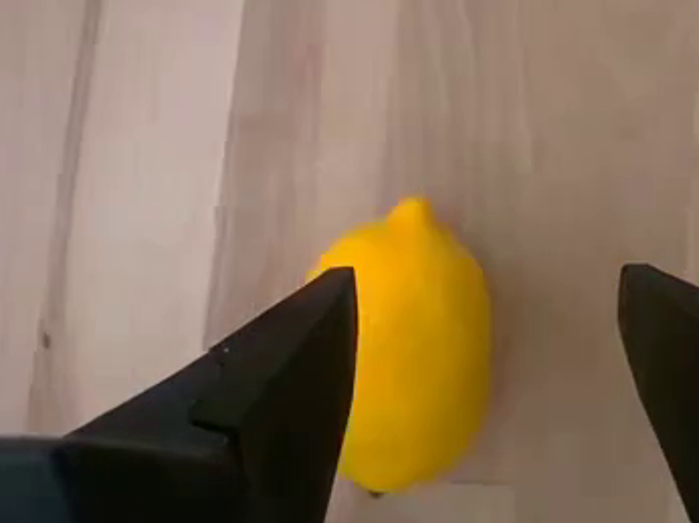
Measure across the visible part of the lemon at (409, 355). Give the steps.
Physical size ≈ 6.4 cm
Endpoints: (389, 213), (428, 479)
Apparent size = √((428 − 389)² + (479 − 213)²) = 269 px
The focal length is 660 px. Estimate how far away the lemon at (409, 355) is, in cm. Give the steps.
Depth = focal length × physical size ÷ apparent size = 660 × 6.4 ÷ 269 = 15.7 cm
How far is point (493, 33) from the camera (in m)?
0.201
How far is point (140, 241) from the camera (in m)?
0.191
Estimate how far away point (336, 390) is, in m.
0.096
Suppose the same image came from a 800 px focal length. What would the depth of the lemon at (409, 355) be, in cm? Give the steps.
Depth = focal length × physical size ÷ apparent size = 800 × 6.4 ÷ 269 = 19.0 cm
